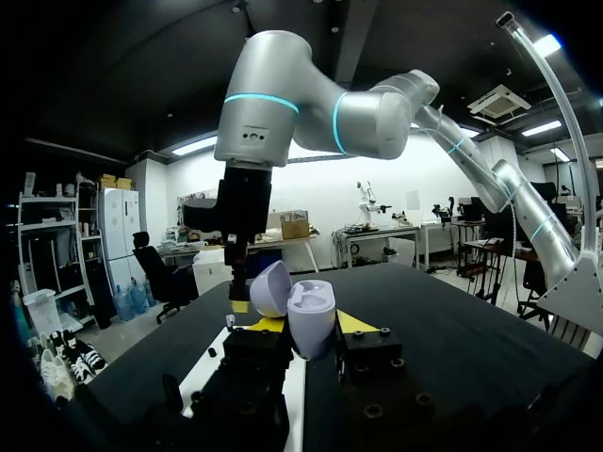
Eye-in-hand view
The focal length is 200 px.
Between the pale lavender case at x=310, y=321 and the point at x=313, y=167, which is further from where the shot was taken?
That's the point at x=313, y=167.
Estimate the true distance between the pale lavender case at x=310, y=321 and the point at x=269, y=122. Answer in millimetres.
approx 193 mm
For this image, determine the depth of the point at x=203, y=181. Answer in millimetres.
Roughly 3086 mm from the viewpoint.
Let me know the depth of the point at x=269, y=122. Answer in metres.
It's roughly 0.183 m from the lens.
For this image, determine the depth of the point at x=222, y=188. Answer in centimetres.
The camera is 20.8 cm from the point at x=222, y=188.
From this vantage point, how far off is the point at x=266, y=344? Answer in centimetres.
Somewhere near 7.6 cm.
